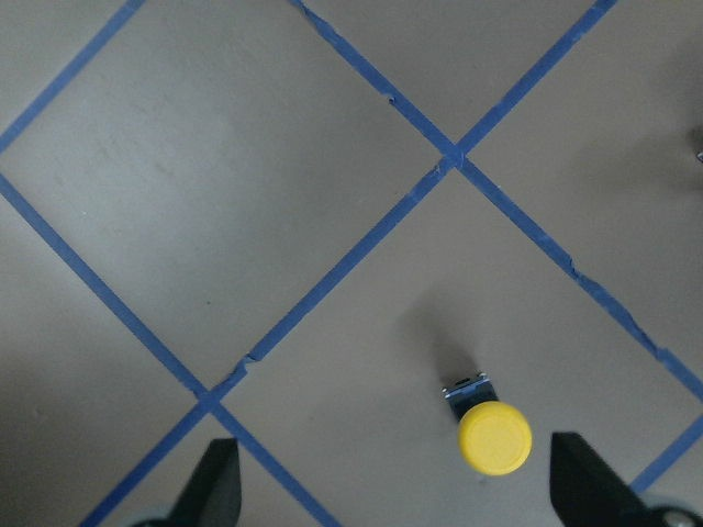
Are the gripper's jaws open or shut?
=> The gripper's jaws are open.
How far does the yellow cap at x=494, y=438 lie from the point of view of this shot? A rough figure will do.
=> 266 mm
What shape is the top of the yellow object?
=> Round
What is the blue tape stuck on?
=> The grey surface
